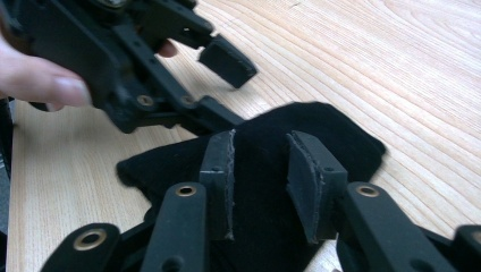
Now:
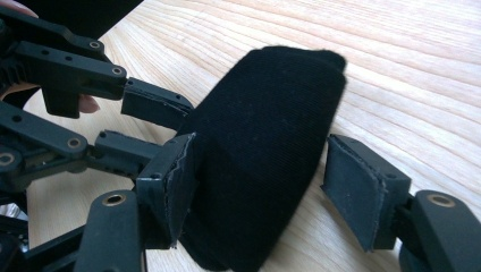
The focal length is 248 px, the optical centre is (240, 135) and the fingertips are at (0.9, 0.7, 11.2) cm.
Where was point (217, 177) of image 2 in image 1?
[251, 173]
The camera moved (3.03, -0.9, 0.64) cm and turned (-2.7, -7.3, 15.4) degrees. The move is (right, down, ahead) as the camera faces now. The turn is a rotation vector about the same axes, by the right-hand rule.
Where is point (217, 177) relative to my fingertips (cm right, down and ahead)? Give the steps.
Match in image 1: (251, 173)
Lens distortion: small
Without the rotation = (251, 173) rotated by (2.7, 7.3, -15.4) degrees = (291, 153)
Parallax in x = 291 − 217 = 74 px
Pixels from centre = 291 − 240 = 51 px
Depth = (focal length × move right − pixels from centre × move ahead) / parallax = (248 × 3.03 − 51 × 0.64) / 74 = (751.44 − 32.64) / 74 = 718.8 / 74 = 9.7 cm
Right of the camera = (x − centre x) × depth / focal length = (217 − 240) × 9.7 / 248 = -0.9 cm
Down from the camera = (y − centre y) × depth / focal length = (177 − 135) × 9.7 / 248 = 1.6 cm
Offset = (right, down, depth) − fingertips = (-0.9, 1.6, 9.7) − (0.9, 0.7, 11.2) = (-1.8, 0.9, -1.5) cm
Between the fingers? yes
